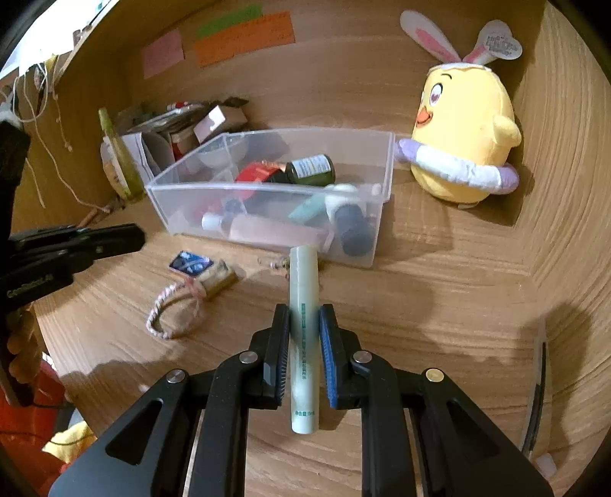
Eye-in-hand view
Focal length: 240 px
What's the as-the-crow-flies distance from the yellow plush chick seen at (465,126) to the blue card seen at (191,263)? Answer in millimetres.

roughly 310 millimetres

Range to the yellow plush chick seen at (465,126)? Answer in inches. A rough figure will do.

About 6 inches.

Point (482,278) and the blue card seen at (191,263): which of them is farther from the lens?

That would be the blue card seen at (191,263).

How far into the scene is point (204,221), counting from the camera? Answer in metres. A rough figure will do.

I'd estimate 0.24 metres.

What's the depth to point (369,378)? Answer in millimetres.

Roughly 67 millimetres from the viewpoint.

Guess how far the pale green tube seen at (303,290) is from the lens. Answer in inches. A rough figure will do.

It's roughly 5 inches from the lens.

